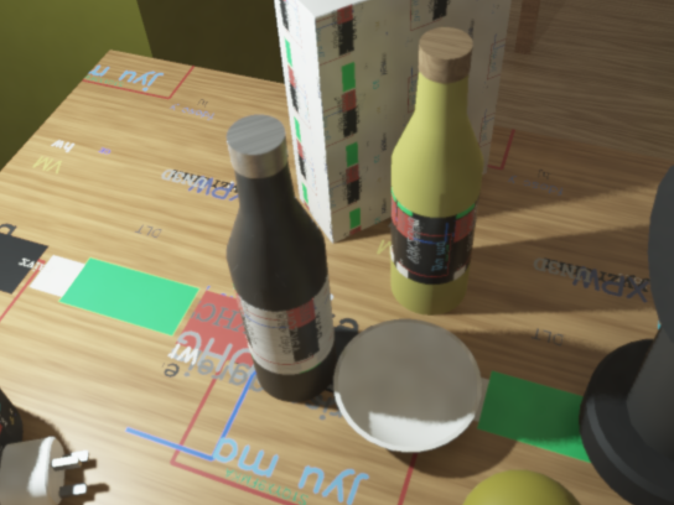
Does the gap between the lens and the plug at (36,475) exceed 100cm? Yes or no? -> no
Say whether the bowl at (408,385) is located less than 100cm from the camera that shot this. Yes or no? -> yes
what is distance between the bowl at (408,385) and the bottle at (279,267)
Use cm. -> 16.6cm
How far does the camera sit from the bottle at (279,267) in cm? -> 42.7cm
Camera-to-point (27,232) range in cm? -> 65.5cm
